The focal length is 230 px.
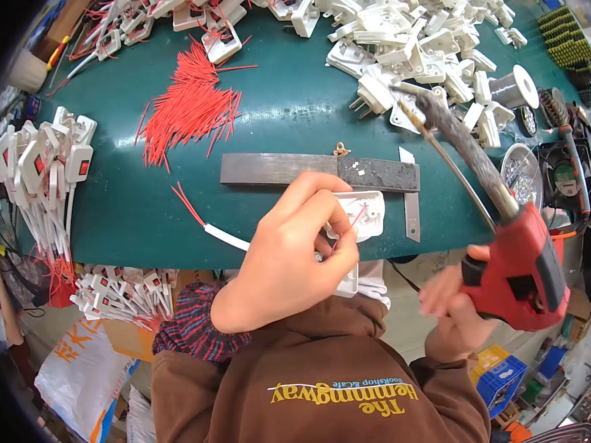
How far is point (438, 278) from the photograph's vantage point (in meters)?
0.16

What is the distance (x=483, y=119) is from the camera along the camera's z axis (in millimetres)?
184

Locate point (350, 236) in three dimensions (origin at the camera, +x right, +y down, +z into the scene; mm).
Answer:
(41, 12, 168)

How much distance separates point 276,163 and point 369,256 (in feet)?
0.43

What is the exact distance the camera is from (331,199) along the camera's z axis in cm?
15.7

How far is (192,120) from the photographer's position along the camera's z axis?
202 mm

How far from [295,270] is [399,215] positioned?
14.1 centimetres

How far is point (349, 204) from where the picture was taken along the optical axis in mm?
190

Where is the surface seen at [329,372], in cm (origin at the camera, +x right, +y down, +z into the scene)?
(3.5, 18.0, 22.5)

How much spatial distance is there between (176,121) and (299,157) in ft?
0.46

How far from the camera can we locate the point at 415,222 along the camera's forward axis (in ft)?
0.73

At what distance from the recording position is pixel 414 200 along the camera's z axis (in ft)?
0.72

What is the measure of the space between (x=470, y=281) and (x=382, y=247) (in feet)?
0.34

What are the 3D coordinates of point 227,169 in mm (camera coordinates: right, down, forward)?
(-62, -47, 197)

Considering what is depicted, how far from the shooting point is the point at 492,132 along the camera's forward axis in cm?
17.6

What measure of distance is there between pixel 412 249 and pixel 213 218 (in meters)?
0.21

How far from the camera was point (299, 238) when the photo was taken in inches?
5.51

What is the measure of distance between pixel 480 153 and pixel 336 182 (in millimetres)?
114
